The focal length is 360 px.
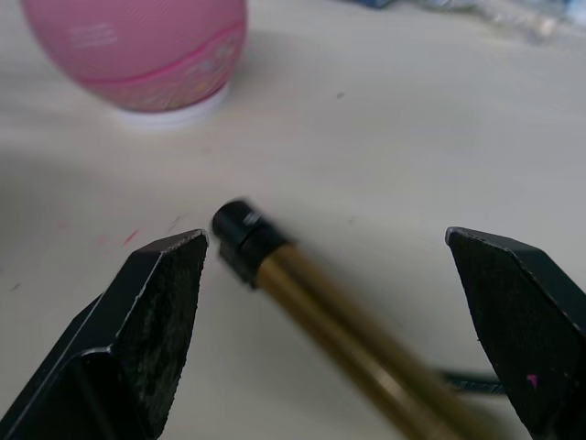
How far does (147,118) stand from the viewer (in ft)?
1.10

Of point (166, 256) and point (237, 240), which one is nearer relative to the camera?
point (166, 256)

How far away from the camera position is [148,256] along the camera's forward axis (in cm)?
7.3

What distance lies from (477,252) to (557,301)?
0.084 ft

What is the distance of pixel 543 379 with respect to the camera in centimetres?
6.4

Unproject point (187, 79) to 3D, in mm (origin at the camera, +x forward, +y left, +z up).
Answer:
(288, 85, 111)

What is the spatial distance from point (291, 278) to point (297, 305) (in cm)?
1.5

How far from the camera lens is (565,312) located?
0.06 m

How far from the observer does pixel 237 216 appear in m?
0.21

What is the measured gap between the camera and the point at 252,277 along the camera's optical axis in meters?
0.20

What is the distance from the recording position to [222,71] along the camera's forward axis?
310 millimetres

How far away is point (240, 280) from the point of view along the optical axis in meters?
0.23

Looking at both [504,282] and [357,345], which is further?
[357,345]

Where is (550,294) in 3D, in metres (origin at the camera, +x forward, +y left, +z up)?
(0.063, -0.046, -0.014)

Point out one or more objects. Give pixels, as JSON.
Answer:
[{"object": "small white ring", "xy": [175, 115]}]

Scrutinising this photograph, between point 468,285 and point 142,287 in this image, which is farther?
point 468,285

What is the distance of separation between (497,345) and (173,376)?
70mm
